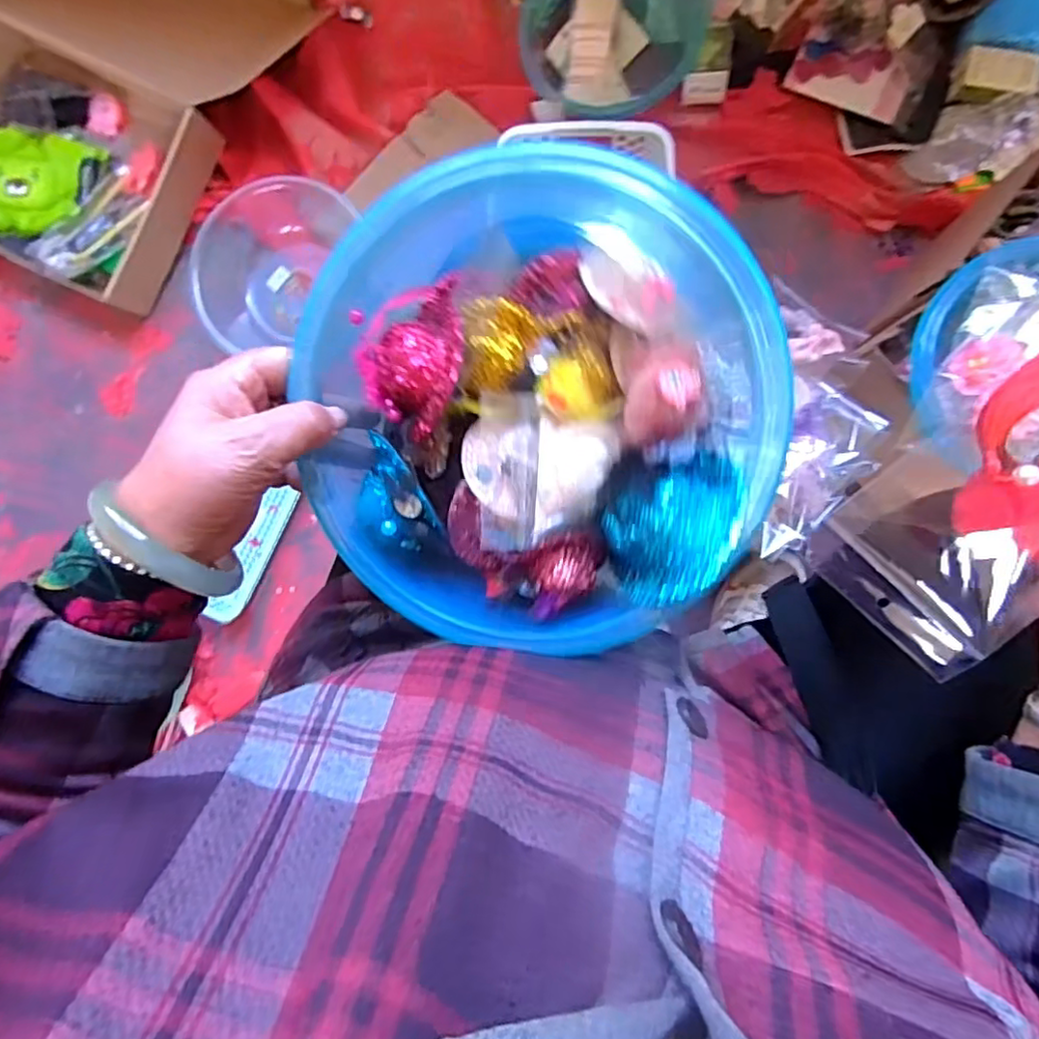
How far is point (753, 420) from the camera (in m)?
0.26
